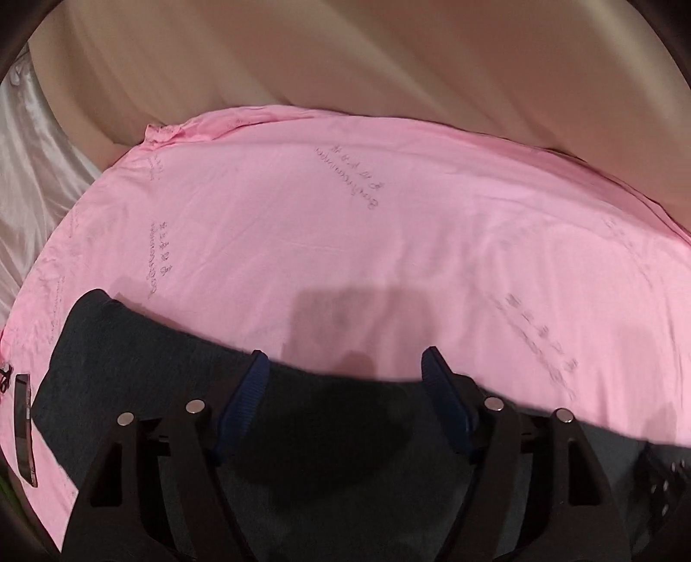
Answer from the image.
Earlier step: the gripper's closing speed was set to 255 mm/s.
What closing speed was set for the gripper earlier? 255 mm/s
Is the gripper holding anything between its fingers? No, the gripper's fingers are open with nothing held between them.
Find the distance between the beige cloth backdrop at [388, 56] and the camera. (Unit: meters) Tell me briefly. Estimated at 0.186m.
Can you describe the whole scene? A pink cloth with faint printed writing covers a surface, and a piece of dark grey fabric lies across its near part. Beige cloth hangs behind it, with some shiny pale fabric at the left. Two black gripper fingers with dark blue pads reach in from the bottom.
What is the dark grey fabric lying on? The dark grey fabric is lying on the pink cloth.
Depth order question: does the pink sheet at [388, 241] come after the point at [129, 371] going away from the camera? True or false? true
